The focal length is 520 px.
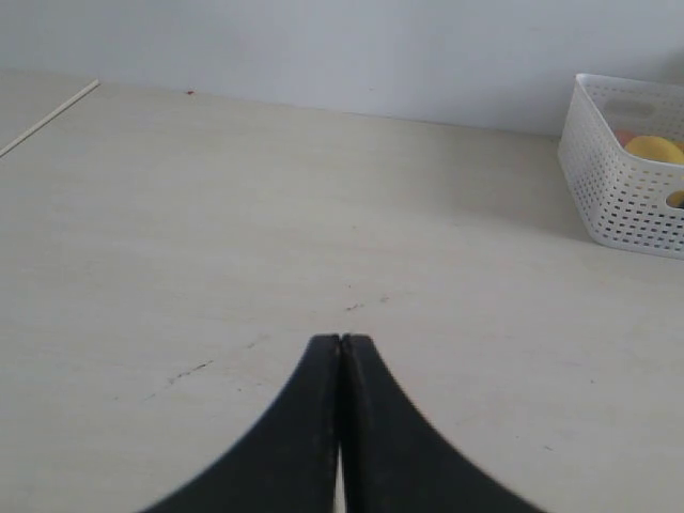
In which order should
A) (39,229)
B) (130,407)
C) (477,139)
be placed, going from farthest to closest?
(477,139) > (39,229) > (130,407)

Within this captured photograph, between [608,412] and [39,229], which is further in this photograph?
[39,229]

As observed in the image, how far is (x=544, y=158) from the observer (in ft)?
1.996

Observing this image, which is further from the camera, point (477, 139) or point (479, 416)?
point (477, 139)

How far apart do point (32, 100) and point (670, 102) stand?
723mm

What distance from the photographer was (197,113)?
63.1 cm

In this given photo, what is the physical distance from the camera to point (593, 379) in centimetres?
34.5

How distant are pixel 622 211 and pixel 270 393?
33.1 cm

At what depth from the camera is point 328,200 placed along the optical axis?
1.631 ft

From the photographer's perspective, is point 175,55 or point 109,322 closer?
point 109,322

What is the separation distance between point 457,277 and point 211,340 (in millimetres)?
197

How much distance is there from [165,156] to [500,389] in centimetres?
39.0

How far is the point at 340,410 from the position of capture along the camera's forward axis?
3.89 inches

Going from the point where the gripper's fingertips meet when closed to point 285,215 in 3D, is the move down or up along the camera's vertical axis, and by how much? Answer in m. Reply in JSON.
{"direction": "up", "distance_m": 0.048}

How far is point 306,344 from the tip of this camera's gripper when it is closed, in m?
0.234

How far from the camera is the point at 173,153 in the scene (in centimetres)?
54.8

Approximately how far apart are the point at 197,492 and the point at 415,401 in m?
0.275

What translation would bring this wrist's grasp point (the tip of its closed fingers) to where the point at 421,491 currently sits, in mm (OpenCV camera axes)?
(8, -1, -57)

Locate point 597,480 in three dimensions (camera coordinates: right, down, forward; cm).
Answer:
(14.0, 13.4, 28.7)

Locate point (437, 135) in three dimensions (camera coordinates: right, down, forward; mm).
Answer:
(119, -118, 639)

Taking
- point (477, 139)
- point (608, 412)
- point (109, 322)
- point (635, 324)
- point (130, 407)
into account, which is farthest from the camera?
point (477, 139)

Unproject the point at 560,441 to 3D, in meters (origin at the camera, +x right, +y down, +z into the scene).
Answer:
(0.127, 0.120, 0.305)

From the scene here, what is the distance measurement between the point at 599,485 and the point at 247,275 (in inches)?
10.27

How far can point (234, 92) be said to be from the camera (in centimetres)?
67.3

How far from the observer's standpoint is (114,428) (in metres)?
0.290

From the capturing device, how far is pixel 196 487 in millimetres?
62

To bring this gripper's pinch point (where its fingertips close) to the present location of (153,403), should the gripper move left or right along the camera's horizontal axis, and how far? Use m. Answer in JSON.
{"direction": "left", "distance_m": 0.109}
